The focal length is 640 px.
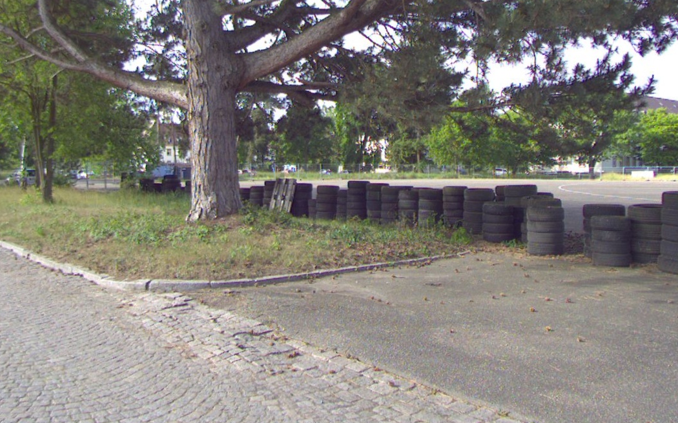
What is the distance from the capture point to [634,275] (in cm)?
908

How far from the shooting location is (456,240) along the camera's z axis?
483 inches

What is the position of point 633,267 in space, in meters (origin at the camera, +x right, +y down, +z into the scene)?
(4.28, 0.77, 9.71)

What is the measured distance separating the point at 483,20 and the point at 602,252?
4.54 metres

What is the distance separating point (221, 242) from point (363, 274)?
94.9 inches

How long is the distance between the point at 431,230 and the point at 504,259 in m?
2.46

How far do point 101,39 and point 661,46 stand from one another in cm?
1425

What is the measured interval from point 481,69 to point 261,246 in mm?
4062

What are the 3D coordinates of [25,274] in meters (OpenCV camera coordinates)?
(-4.50, 0.88, 8.91)

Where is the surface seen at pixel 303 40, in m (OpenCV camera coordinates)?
(-0.66, -3.04, 11.57)

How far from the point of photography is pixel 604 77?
14.3 meters

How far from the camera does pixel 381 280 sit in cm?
847

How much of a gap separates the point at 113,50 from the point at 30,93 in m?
7.72

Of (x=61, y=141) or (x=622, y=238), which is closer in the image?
(x=622, y=238)

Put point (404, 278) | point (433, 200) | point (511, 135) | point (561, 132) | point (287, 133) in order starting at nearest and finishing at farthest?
point (404, 278) < point (561, 132) < point (511, 135) < point (433, 200) < point (287, 133)

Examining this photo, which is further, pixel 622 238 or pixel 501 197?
pixel 501 197

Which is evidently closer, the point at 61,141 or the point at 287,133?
the point at 287,133

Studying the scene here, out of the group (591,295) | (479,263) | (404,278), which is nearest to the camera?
(591,295)

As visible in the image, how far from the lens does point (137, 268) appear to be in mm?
8523

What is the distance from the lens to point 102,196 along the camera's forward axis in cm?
2196

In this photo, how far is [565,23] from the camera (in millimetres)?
6529

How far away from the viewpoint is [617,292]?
305 inches

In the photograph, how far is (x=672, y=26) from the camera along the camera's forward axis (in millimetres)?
11675
